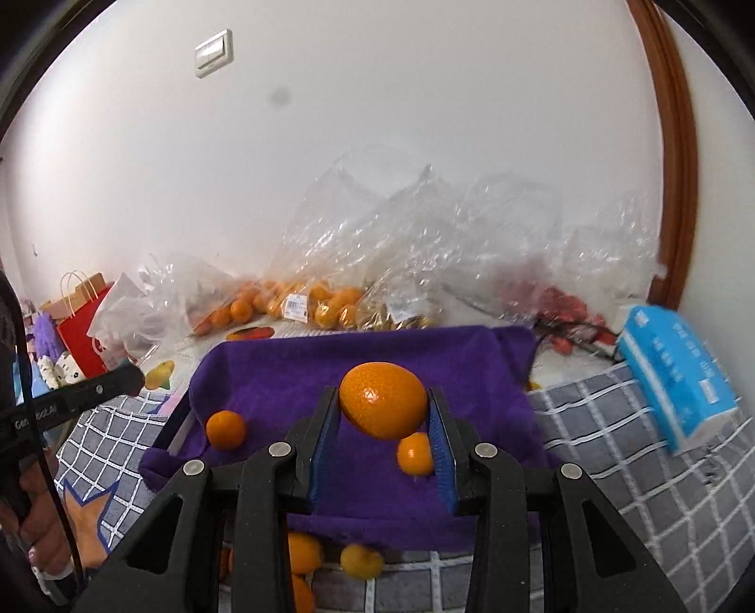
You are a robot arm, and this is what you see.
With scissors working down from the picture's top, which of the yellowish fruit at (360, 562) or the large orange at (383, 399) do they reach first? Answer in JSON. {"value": "the large orange"}
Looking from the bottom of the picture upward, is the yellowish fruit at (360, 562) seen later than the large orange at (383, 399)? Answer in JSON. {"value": "no"}
